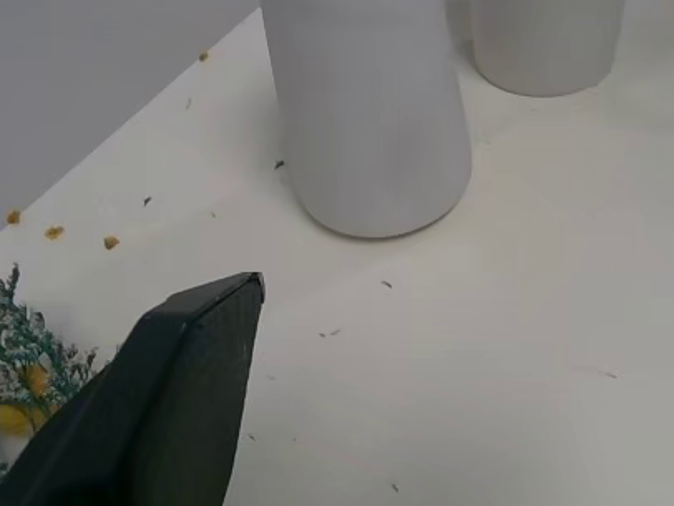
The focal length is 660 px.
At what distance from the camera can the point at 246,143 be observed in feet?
1.121

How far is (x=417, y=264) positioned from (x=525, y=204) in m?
0.055

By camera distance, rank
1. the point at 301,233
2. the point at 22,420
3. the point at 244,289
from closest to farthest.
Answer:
the point at 244,289 → the point at 22,420 → the point at 301,233

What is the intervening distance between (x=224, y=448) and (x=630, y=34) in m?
0.336

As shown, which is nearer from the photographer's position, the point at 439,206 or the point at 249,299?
the point at 249,299

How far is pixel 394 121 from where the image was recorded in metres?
0.237

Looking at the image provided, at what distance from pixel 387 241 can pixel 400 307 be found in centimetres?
3.5

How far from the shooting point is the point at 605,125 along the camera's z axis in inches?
11.71

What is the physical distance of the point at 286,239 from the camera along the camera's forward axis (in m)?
0.291

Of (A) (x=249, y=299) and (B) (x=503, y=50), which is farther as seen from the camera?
(B) (x=503, y=50)

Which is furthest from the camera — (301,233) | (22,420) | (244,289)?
(301,233)

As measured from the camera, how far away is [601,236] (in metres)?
0.256

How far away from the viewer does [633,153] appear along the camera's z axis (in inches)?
11.10

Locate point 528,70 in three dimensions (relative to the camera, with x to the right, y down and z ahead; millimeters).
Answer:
(93, -88, 308)

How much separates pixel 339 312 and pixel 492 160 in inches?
4.07

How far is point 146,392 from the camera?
0.069 metres

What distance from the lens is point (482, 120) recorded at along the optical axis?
317 millimetres

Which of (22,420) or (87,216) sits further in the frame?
(87,216)

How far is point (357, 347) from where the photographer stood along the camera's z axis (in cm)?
24.8

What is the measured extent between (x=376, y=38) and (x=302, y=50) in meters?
0.025

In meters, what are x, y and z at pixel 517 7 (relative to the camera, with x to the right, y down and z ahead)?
(0.082, -0.111, 0.288)

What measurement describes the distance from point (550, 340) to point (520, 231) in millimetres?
54

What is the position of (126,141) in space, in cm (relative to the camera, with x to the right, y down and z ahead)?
(-11.0, -5.9, 36.3)
